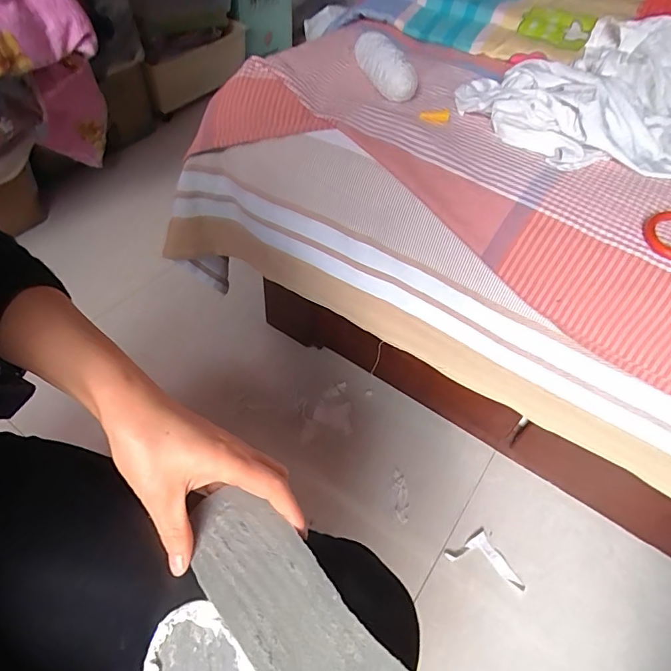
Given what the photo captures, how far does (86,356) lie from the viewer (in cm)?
30.2

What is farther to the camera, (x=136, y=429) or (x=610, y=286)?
(x=610, y=286)

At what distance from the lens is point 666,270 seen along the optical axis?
1.429 feet

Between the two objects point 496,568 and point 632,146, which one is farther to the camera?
point 496,568

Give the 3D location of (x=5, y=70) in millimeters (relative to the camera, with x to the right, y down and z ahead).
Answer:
(-485, -390, 689)

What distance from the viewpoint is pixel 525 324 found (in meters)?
0.507

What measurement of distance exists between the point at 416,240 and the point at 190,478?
0.366 m

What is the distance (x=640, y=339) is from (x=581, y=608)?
500 mm

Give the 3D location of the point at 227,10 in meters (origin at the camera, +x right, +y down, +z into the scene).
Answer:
(-0.351, -1.052, 1.521)

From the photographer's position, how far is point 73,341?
1.004 ft

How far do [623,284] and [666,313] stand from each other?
0.145 feet

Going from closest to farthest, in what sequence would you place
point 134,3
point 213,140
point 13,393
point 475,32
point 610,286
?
point 13,393
point 610,286
point 213,140
point 475,32
point 134,3

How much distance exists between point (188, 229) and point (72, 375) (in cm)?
43.2

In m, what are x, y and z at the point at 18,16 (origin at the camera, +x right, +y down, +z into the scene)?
(-0.459, -0.461, 0.679)

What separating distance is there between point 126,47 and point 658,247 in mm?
1303

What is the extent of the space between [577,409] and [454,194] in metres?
0.275

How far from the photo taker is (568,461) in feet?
2.382

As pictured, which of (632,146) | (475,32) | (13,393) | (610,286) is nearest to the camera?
(13,393)

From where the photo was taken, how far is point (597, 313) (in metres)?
0.455

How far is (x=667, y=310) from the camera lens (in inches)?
16.97

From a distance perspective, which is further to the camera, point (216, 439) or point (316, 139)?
point (316, 139)

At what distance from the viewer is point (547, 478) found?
80.6 cm

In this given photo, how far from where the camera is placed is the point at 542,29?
734 mm
